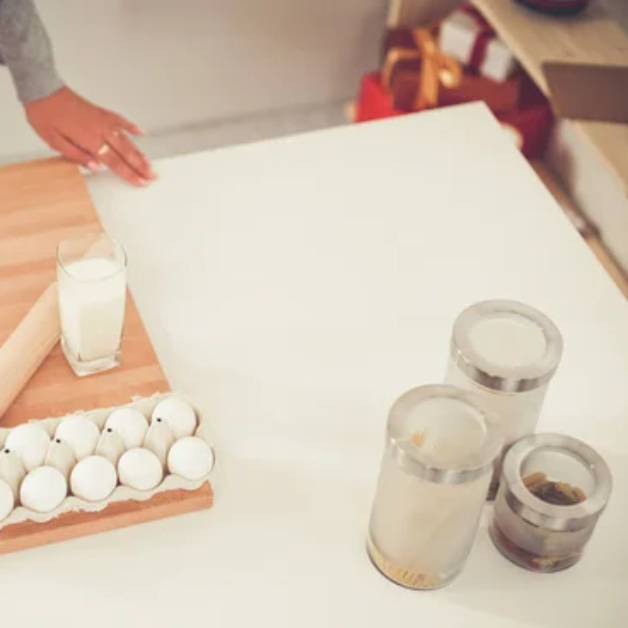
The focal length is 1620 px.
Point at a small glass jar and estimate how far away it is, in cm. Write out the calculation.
Location: (432, 485)
Endpoints: (410, 586), (453, 388)
Size in pixels = √((453 - 410)² + (586 - 388)²) = 203 px
Real size ≈ 17.6 cm
Depth = focal length × real size / size in pixels = 1620 × 17.6 / 203 = 140.5 cm
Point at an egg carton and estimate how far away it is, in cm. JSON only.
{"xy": [70, 499], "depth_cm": 149.1}
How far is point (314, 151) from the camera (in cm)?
190.7
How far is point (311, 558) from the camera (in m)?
1.517
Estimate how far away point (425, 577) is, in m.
1.483
